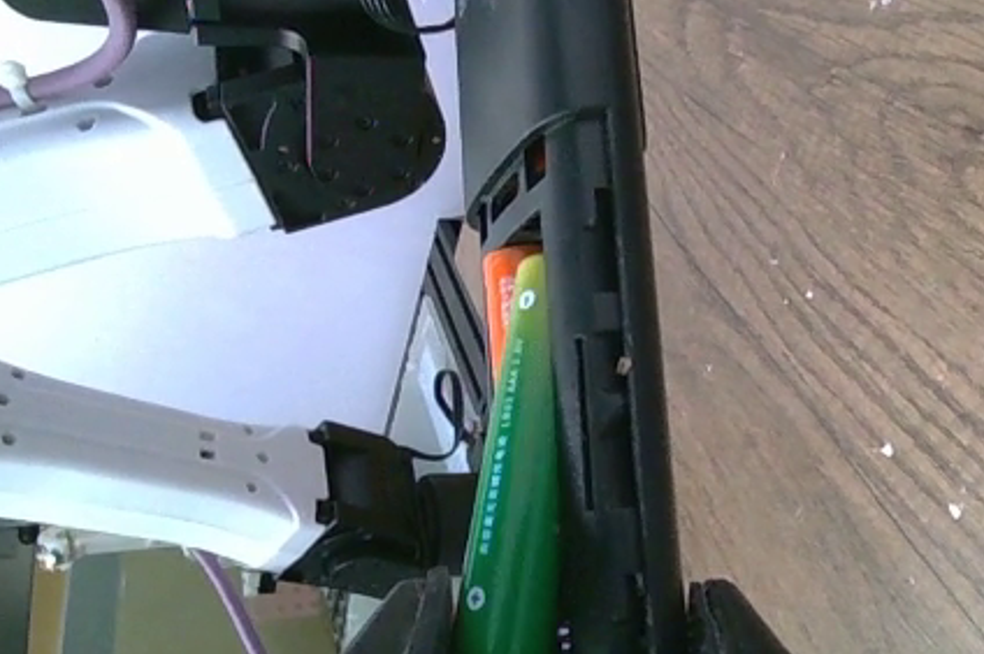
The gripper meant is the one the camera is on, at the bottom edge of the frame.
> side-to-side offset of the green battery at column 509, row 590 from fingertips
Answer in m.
Left by 0.009 meters.
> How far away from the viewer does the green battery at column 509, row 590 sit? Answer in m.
Approx. 0.089 meters.
